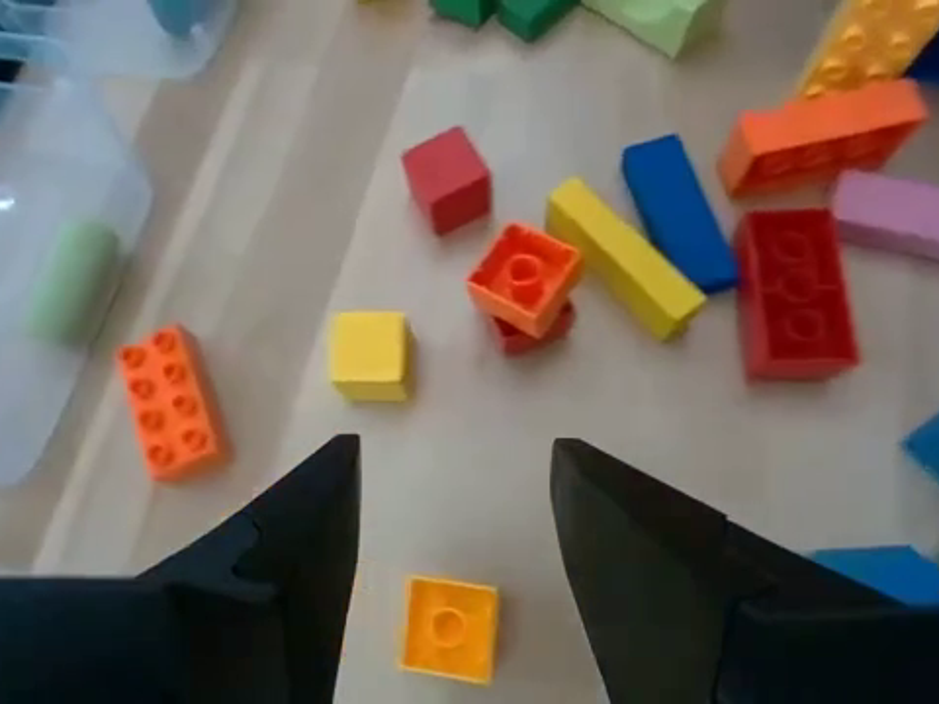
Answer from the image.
1. Give me the fingertip distance to the small yellow block near 370,339. (in cm)
It's 15.0 centimeters.
2. Is the small orange block near 178,427 still farther away than 30 centimeters along the line the tool tip is pointing?
No.
3. Operator check: the small orange block near 178,427 left or right of TCP?
Left, that's it.
